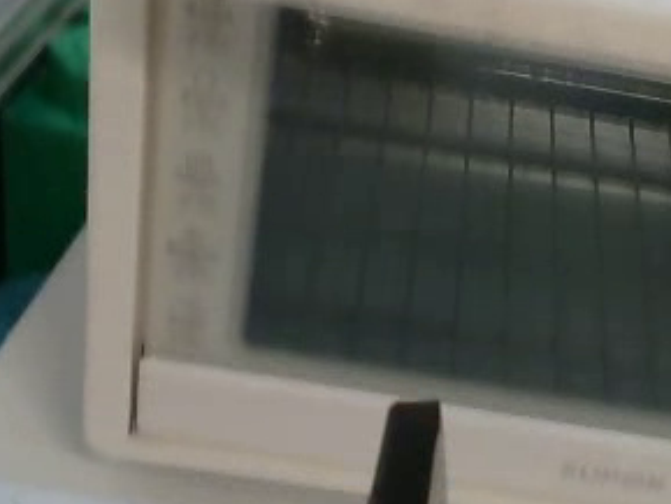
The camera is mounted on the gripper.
Q1. Which is the far one, point <84, 400> or point <42, 101>?
[A] point <84, 400> [B] point <42, 101>
A1. [B] point <42, 101>

Q2. Which is the far one, point <156, 468> or point <516, 182>?
[A] point <156, 468> [B] point <516, 182>
A2. [A] point <156, 468>

Q3. the camera and point <240, 242> less than 900 mm apart?
[A] Yes [B] No
A3. [A] Yes

Q4. Need depth of point <309, 173> from the camera.
[A] 1011 mm [B] 508 mm
A4. [B] 508 mm

